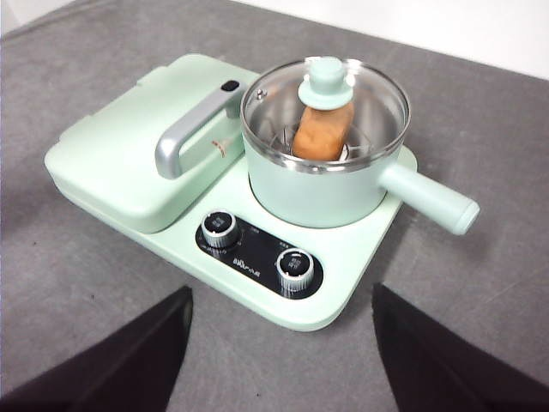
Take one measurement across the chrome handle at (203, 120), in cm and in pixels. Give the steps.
Actual span ≈ 13.1 cm
Opposite edges: (157, 169), (241, 82)
Span in pixels = √((241 - 157)² + (169 - 82)²) = 121 px
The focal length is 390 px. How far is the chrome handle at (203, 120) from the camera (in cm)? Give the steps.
Distance = focal length × actual span / span in pixels = 390 × 13.1 / 121 = 42.2 cm
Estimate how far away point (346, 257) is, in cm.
36.1
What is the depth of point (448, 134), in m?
0.546
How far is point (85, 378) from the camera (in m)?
0.073
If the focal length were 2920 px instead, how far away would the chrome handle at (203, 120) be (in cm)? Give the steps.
Distance = focal length × actual span / span in pixels = 2920 × 13.1 / 121 = 316.1 cm
